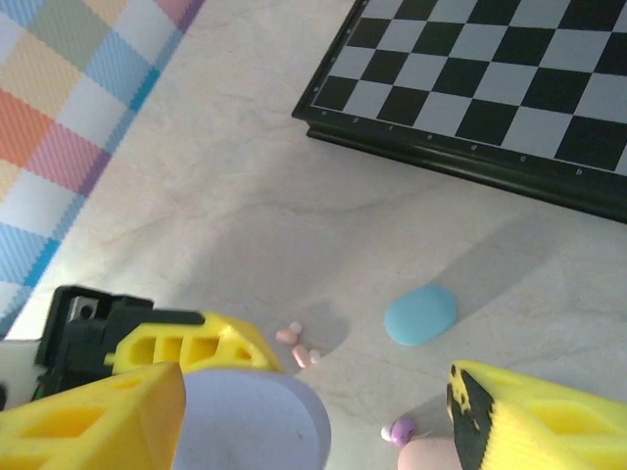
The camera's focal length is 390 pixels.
The real-world distance between the light blue oval case @ <421, 313> and the lilac-grey oval charging case @ <257, 424> is approximately 226 millimetres.
The picture puts the point at <129, 390> at a depth of 75 millimetres.
Measured from the camera, the lilac-grey oval charging case @ <257, 424> is 114 millimetres away.
From the camera's viewpoint, the closer of the light blue oval case @ <421, 313> and the point at <188, 221> is the light blue oval case @ <421, 313>.
Going straight from the point at <129, 390> to the point at <37, 115> covers 653 millimetres.
How much farther the point at <190, 265> is than the point at <433, 319> from the camera: 162 millimetres.
Seen from the camera, the point at <514, 126> lies at a depth of 316 millimetres.
Between the point at <238, 399> and the point at <37, 115>, the one that comes first in depth is the point at <238, 399>.
